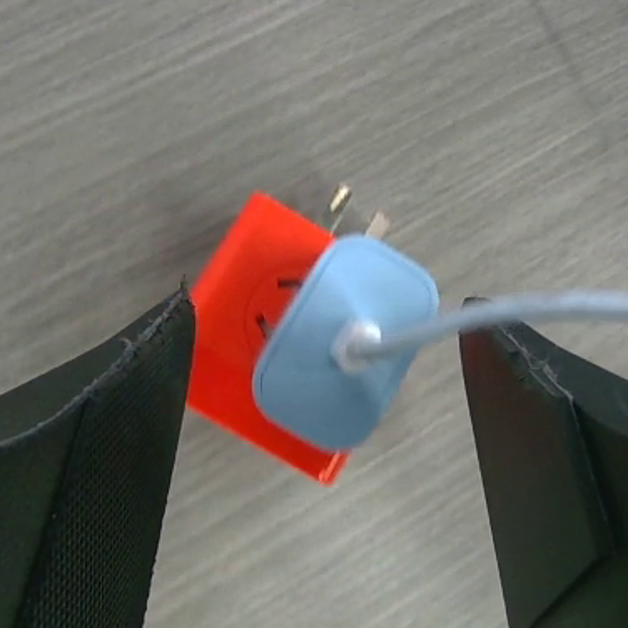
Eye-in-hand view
### Which lateral direction increases the gripper's distance from the orange cube socket at <273, 244>?
right

### where is the orange cube socket at <273, 244> relative to the light blue plug at <363, 281> in camera left/right, up/down, forward/back terms? Use inches.
left 0.9; up 0.3; forward 1.6

